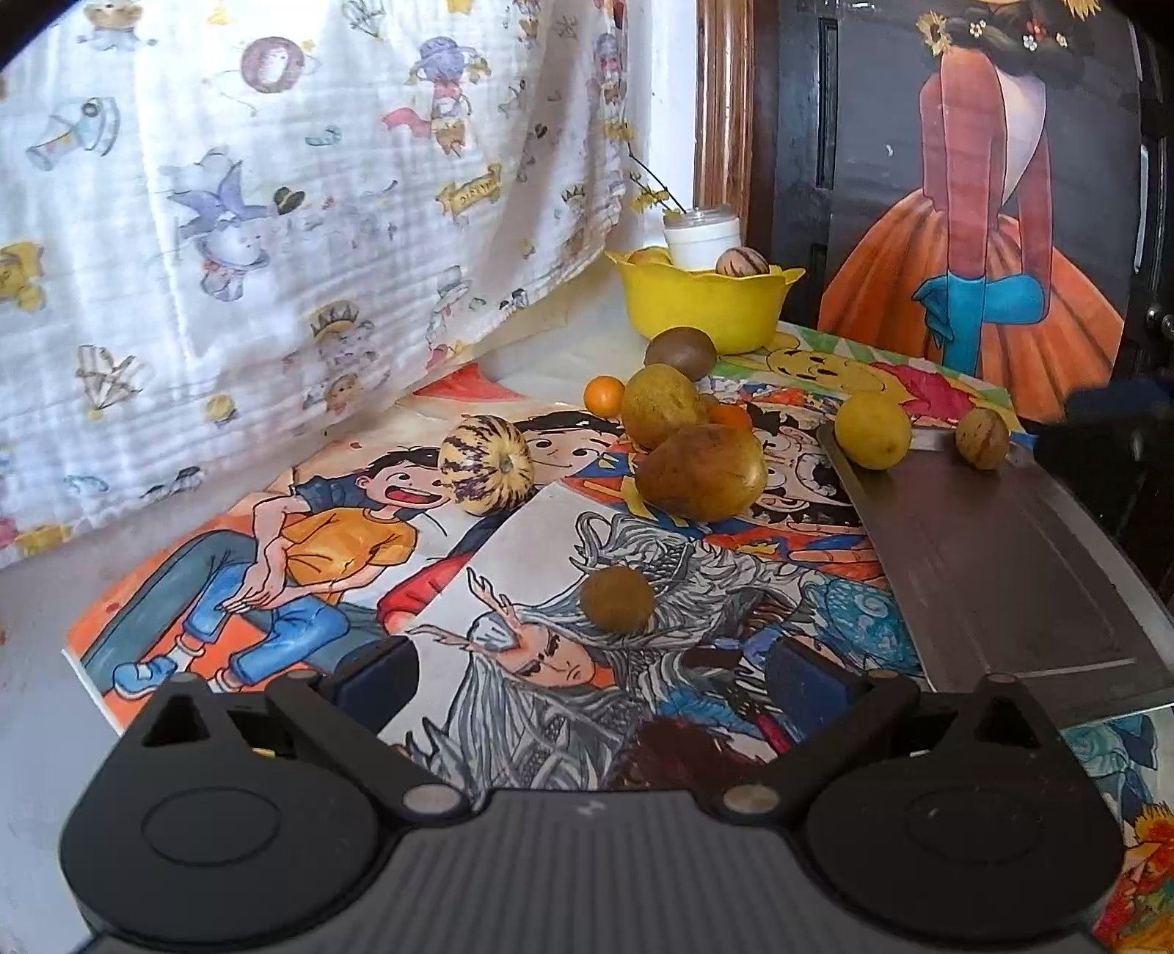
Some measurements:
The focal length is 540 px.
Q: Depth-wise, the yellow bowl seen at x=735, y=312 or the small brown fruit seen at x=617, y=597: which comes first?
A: the small brown fruit
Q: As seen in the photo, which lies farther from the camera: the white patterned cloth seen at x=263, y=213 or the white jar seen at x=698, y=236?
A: the white jar
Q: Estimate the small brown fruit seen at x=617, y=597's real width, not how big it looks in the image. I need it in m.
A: 0.030 metres
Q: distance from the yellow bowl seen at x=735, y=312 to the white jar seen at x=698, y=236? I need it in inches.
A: 3.4 inches
